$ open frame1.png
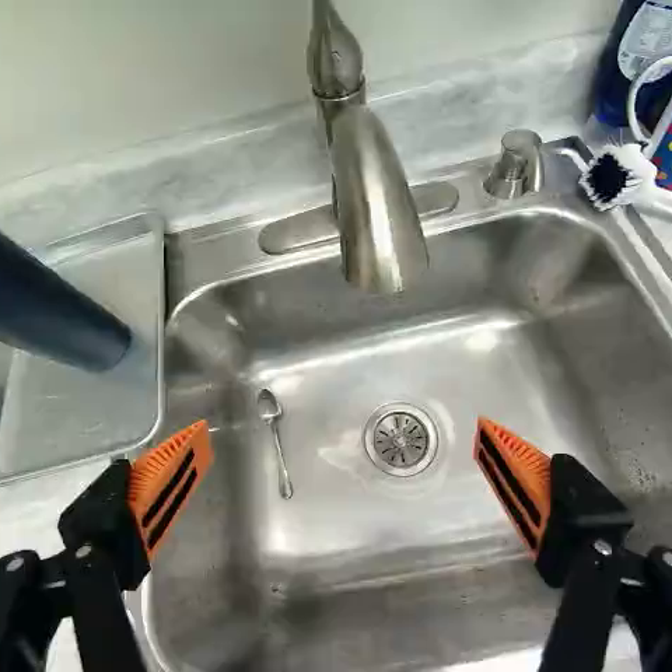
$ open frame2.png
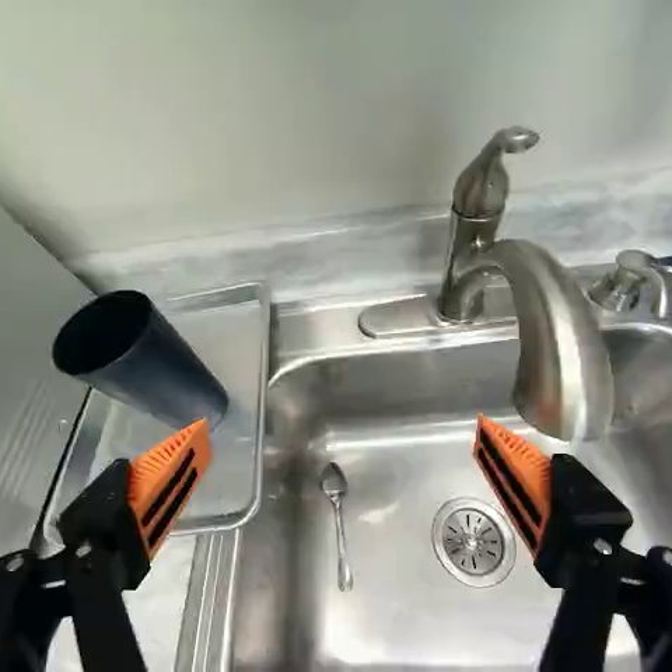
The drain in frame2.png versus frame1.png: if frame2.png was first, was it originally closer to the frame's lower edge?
yes
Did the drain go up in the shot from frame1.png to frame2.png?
no
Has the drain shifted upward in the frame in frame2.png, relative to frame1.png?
no
